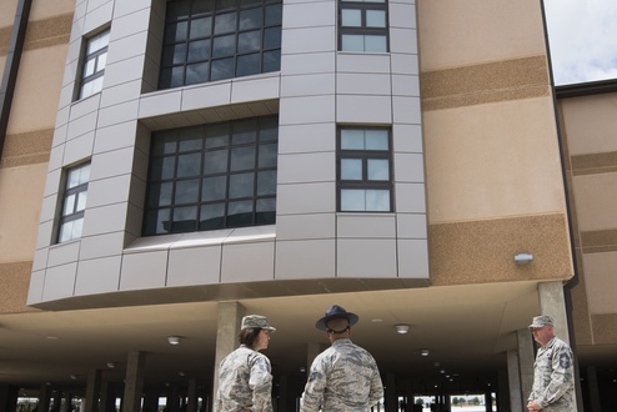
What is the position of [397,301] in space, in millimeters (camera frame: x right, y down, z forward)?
(2464, 2616, 13318)

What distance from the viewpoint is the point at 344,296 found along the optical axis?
12.8 metres

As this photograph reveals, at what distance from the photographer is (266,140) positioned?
14.6 meters

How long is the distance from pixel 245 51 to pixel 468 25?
6.35 metres

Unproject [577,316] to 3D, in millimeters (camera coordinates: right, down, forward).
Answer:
(12067, 4907, 20816)

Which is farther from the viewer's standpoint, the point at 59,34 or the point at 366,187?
the point at 59,34

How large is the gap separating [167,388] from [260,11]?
38577mm

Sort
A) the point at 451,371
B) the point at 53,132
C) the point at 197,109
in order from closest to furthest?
1. the point at 197,109
2. the point at 53,132
3. the point at 451,371

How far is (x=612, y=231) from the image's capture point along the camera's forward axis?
21.5 m

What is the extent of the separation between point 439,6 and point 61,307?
529 inches

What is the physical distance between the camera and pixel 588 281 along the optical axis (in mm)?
21203

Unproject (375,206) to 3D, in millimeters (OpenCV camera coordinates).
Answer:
(1686, 70, 12320)

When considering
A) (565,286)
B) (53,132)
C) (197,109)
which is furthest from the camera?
(53,132)

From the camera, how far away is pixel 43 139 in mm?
17900

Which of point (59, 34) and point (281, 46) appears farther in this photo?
point (59, 34)

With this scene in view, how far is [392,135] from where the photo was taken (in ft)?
42.5

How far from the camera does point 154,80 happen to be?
16140 mm

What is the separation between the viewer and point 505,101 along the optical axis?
12920 millimetres

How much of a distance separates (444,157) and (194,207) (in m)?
6.82

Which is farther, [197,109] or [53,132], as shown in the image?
[53,132]

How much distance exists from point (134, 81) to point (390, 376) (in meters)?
22.5

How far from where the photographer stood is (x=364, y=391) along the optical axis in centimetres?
408

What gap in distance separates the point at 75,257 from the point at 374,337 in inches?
398
